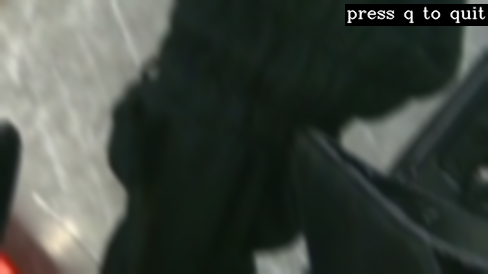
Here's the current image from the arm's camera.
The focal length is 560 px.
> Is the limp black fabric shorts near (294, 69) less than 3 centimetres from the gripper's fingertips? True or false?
false
